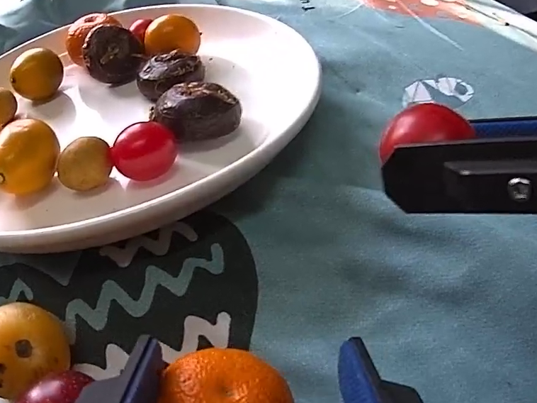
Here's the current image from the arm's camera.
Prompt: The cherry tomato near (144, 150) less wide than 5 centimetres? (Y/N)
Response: Y.

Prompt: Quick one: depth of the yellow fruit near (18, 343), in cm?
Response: 12.8

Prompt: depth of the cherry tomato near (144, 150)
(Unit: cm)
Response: 19.4

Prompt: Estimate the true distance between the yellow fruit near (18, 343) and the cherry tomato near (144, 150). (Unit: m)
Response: 0.104

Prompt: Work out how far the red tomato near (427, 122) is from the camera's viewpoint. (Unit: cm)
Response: 11.3

